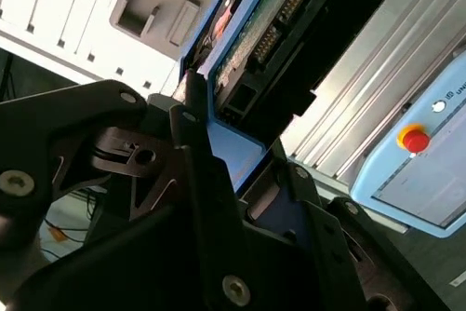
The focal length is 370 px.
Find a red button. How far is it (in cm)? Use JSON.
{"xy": [416, 141], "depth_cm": 46.3}
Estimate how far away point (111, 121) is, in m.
0.10
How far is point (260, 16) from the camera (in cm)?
13.7
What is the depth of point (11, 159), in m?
0.07
